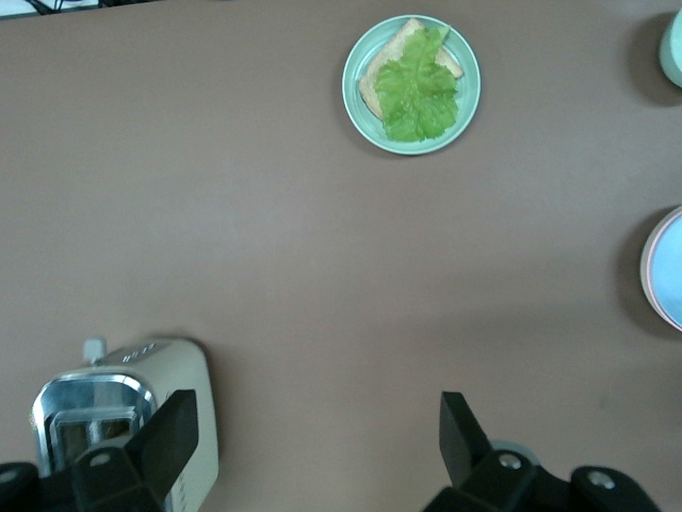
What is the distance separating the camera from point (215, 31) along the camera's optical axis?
62.5 centimetres

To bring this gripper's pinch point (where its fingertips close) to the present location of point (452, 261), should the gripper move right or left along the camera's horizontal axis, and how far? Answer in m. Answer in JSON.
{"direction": "right", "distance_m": 0.175}

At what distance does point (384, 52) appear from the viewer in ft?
1.98

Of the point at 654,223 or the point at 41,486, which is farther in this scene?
the point at 654,223

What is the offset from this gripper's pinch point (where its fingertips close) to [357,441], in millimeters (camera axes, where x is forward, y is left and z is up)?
(483, -31, -221)

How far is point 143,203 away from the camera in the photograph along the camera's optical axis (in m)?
0.64

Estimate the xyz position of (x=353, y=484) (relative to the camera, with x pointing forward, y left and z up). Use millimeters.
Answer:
(651, -14, -355)

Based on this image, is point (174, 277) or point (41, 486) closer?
point (41, 486)

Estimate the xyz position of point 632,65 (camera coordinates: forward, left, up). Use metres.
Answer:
(0.605, -0.426, 0.288)

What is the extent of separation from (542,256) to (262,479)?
1.839 ft

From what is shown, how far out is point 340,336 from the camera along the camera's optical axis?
0.64m

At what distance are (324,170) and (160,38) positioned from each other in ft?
1.06

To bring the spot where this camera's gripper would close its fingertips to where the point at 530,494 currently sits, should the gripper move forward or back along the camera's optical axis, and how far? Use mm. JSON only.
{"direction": "back", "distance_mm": 67}

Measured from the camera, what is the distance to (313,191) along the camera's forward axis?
63.1 centimetres

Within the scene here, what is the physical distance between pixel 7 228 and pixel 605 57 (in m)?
0.96

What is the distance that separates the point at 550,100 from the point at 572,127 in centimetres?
5.2

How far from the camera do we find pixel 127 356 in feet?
1.81

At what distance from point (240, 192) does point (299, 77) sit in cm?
19.7

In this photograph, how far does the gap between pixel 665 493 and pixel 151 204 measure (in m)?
0.91

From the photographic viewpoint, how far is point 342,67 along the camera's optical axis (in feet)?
2.04

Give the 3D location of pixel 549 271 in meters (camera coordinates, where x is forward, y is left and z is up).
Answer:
(0.624, -0.311, -0.016)

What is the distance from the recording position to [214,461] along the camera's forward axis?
62.9 cm

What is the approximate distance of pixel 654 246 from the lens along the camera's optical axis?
579 millimetres

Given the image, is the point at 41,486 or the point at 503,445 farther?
the point at 503,445

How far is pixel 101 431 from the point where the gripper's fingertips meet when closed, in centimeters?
46.4
